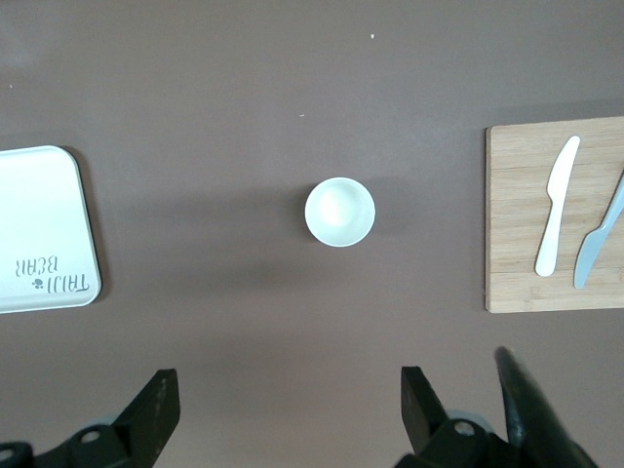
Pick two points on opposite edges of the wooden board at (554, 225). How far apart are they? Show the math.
Physical size ~ 23.4 cm
Opposite edges: (554, 122), (554, 309)
Size in pixels = 309 - 122 = 187 px
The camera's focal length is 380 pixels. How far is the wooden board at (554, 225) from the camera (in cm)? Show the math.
Depth = focal length * physical size / size in pixels = 380 * 23.4 / 187 = 47.6 cm
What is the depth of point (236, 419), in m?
0.546
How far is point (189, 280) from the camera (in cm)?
51.7
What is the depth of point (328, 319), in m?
0.515
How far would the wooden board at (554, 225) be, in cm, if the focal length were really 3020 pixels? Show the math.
Depth = focal length * physical size / size in pixels = 3020 * 23.4 / 187 = 377.9 cm
